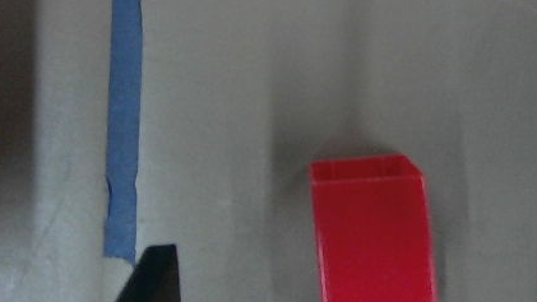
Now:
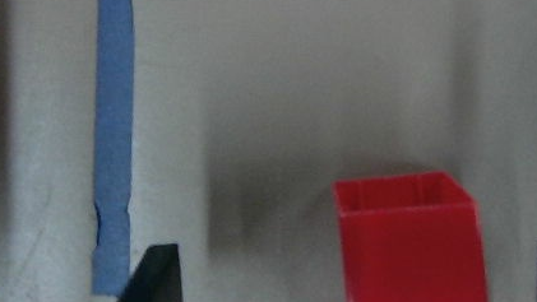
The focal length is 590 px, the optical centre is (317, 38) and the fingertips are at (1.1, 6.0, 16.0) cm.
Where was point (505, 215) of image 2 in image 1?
[456, 193]
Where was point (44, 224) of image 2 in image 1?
[63, 196]
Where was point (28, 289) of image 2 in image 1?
[49, 252]
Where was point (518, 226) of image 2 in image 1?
[467, 202]
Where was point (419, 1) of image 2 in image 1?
[383, 11]
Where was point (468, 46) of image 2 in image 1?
[425, 49]
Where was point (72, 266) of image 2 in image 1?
[86, 232]
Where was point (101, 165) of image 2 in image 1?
[113, 145]
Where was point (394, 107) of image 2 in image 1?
[363, 100]
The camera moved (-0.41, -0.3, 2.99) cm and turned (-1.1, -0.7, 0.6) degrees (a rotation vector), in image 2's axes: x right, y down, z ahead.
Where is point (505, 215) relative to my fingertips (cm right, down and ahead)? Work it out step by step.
Match in image 1: (456, 193)
Lens distortion: small
With the camera's turn undone = (456, 193) rotated by (1.1, 0.7, -0.6) degrees = (464, 180)
Parallax in x = 464 − 505 = -41 px
Pixels from centre = 464 − 317 = 147 px
Depth = (focal length × move right − pixels from centre × move ahead) / parallax = (590 × (-0.41) − 147 × 2.99) / (-41) = (-241.9 − 439.53) / (-41) = -681.43 / (-41) = 16.6 cm
Right of the camera = (x − centre x) × depth / focal length = (505 − 317) × 16.6 / 590 = 5.3 cm
Down from the camera = (y − centre y) × depth / focal length = (215 − 38) × 16.6 / 590 = 5.0 cm
From the fingertips = (right, down, depth) − fingertips = (5.3, 5.0, 16.6) − (1.1, 6.0, 16.0) = (4.2, -1.0, 0.6) cm
Between the fingers? maybe
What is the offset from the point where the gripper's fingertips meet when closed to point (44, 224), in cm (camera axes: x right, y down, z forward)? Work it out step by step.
Match in image 1: (63, 196)
Lens distortion: small
With the camera's turn undone = (63, 196) rotated by (1.1, 0.7, -0.6) degrees = (74, 186)
Parallax in y = 186 − 224 = -38 px
Pixels from centre = 186 − 38 = 148 px
Depth = (focal length × move down − pixels from centre × move ahead) / parallax = (590 × (-0.3) − 148 × 2.99) / (-38) = (-177 − 442.52) / (-38) = -619.52 / (-38) = 16.3 cm
Right of the camera = (x − centre x) × depth / focal length = (44 − 317) × 16.3 / 590 = -7.5 cm
Down from the camera = (y − centre y) × depth / focal length = (224 − 38) × 16.3 / 590 = 5.1 cm
From the fingertips = (right, down, depth) − fingertips = (-7.5, 5.1, 16.3) − (1.1, 6.0, 16.0) = (-8.6, -0.9, 0.3) cm
Between the fingers? no
